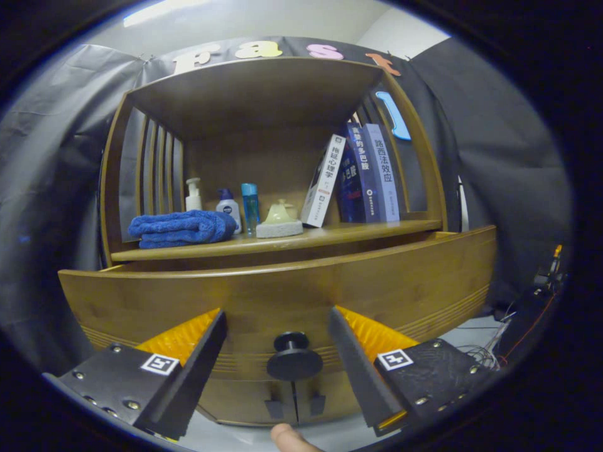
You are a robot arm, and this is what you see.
depth from camera for the countertop at (348,233)
[centimeters] Tell me briefly. -> 26.7 cm, roughly.
Give me the range from the camera to the folded blue towel at (181,228). [centimeters] Tell me briefly. -> 28.5 cm.
How far does the camera sit from the grey dish at (279,221) in centimeters? Answer in a sentence. -> That's 31.1 cm.
